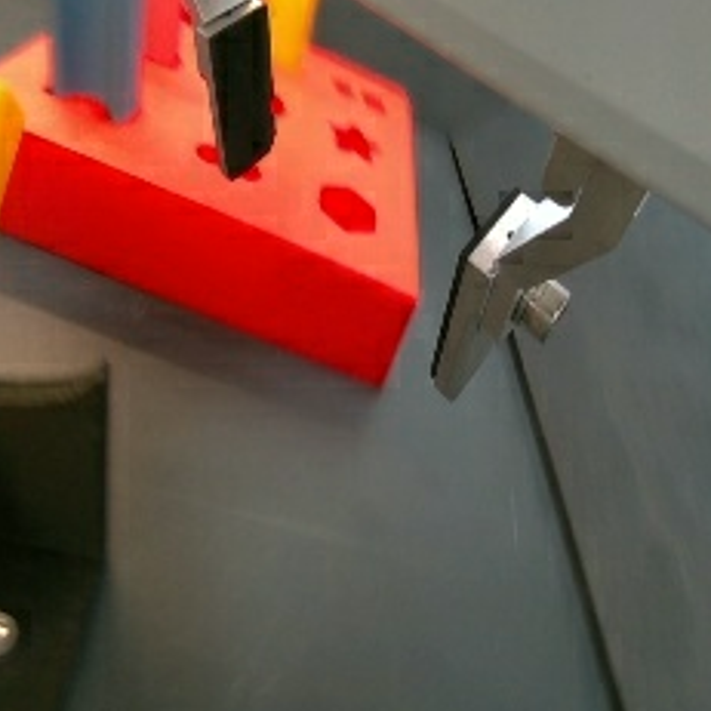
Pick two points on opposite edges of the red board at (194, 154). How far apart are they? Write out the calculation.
True size ≈ 22.1 cm
Edge pixels: (2, 76), (418, 246)
Apparent size = √((418 − 2)² + (246 − 76)²) = 449 px
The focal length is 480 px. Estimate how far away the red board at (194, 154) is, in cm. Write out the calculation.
Distance from the camera = focal length × true size / apparent size = 480 × 22.1 / 449 = 23.6 cm
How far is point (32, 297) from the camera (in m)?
0.229
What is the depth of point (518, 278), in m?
0.107
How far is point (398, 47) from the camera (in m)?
0.483
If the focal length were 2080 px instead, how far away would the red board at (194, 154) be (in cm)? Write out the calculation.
Distance from the camera = focal length × true size / apparent size = 2080 × 22.1 / 449 = 102.4 cm
